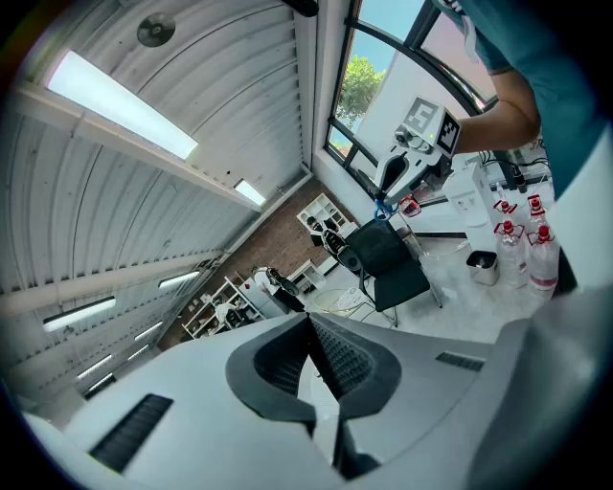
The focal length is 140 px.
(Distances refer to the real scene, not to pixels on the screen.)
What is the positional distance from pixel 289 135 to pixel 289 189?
2508 mm

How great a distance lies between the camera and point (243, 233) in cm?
602.7

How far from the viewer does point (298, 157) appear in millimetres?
5132

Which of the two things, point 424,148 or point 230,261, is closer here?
point 424,148

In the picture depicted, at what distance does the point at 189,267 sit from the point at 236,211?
3074 millimetres

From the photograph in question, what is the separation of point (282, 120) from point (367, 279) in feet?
15.853

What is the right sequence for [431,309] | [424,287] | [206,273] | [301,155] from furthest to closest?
[206,273] > [301,155] > [431,309] > [424,287]

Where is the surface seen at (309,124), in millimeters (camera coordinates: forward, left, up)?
(3353, -50, 3227)

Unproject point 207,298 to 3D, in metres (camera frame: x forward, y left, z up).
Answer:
(5.752, 4.715, -2.645)

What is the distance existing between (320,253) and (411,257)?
4860mm

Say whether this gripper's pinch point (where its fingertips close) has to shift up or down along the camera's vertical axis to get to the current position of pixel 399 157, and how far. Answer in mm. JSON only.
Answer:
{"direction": "up", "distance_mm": 263}

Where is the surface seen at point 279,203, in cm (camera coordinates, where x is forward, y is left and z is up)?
(601.9, 123.3, 165.3)

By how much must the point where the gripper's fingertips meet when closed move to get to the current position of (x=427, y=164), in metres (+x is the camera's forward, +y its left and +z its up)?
(0.122, -0.244, 0.218)

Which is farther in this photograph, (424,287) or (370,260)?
(370,260)

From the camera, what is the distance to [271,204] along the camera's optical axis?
6.222 metres

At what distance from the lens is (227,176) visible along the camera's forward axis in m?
3.220

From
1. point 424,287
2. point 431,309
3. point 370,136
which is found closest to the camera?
point 424,287

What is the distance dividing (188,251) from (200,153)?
12.188 feet

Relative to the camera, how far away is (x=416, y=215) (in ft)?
10.488

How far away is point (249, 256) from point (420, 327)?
662.0 cm

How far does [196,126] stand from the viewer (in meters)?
1.601

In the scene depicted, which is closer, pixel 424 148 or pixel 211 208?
pixel 424 148

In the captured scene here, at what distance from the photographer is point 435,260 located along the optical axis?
2.368 meters

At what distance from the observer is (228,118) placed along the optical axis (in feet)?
6.255

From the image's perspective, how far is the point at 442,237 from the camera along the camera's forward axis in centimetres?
268.8

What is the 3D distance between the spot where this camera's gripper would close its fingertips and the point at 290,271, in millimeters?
6758

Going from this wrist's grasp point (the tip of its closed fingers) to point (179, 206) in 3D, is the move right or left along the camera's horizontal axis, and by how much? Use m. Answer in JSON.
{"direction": "left", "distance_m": 2.926}
